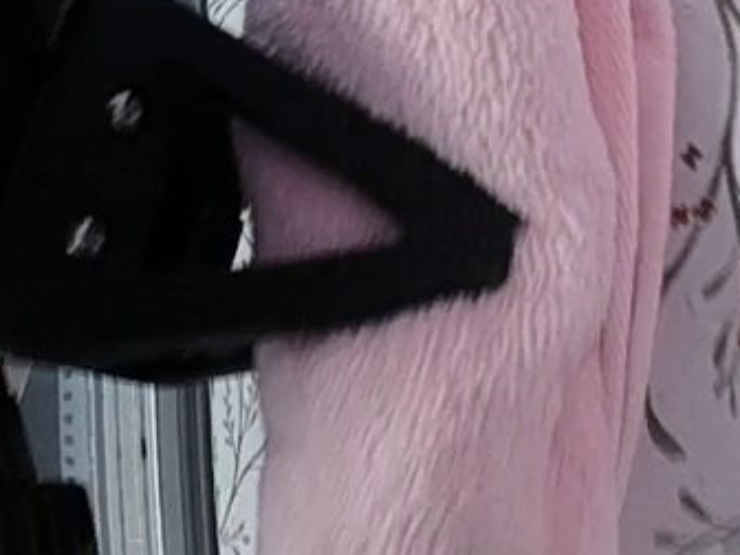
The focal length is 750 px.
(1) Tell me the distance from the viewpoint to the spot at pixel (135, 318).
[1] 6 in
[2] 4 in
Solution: 2
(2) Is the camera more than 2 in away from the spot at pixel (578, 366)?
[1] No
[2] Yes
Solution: 2
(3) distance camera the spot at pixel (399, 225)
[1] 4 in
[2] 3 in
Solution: 1
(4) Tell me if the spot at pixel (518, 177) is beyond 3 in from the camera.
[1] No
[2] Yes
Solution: 2
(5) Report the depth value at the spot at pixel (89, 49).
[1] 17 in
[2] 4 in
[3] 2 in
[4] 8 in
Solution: 2
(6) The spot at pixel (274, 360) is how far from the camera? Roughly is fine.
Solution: 5 in
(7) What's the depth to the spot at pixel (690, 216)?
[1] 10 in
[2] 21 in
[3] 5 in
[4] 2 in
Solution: 3
